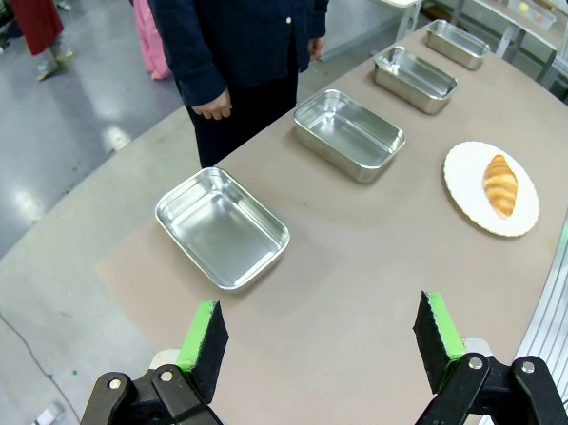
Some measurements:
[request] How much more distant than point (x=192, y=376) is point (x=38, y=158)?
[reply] 163.5 cm
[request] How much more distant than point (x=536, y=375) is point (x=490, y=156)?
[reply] 55.6 cm
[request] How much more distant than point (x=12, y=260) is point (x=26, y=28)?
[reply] 43.3 cm
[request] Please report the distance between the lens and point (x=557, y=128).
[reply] 72.4 cm
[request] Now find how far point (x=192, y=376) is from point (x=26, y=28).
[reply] 296.6 cm
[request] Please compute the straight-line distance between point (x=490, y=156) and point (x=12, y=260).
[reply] 201.1 cm
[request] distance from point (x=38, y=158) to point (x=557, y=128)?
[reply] 248.4 cm
